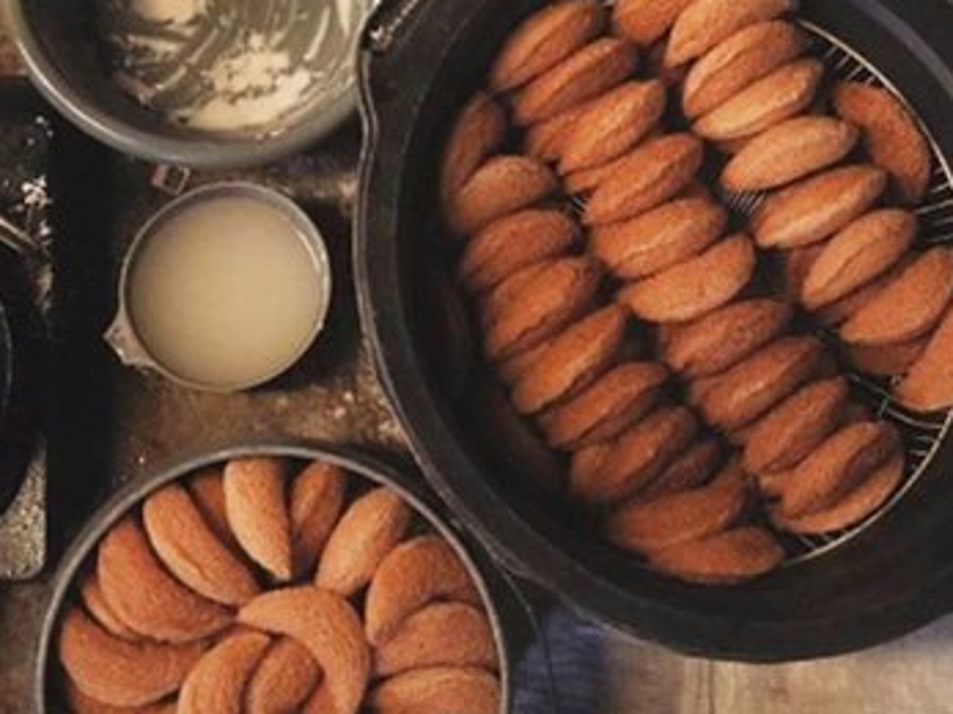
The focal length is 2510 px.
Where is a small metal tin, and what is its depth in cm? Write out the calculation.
Position in the image: (160, 218)
Opposite edges: (111, 347), (314, 223)
Size in the image = sqrt((314 - 111)**2 + (347 - 223)**2) = 238 px
Real size ~ 14.2 cm
Depth = focal length * real size / size in the image = 2510 * 14.2 / 238 = 149.8 cm
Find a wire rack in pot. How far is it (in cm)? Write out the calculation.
Position in the image: (929, 232)
Opposite edges: (885, 78), (885, 506)
Size in the image = 506 - 78 = 428 px
Real size ~ 23.3 cm
Depth = focal length * real size / size in the image = 2510 * 23.3 / 428 = 136.6 cm
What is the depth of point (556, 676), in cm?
150.7
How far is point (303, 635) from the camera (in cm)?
141.3
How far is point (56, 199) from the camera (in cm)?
148.9
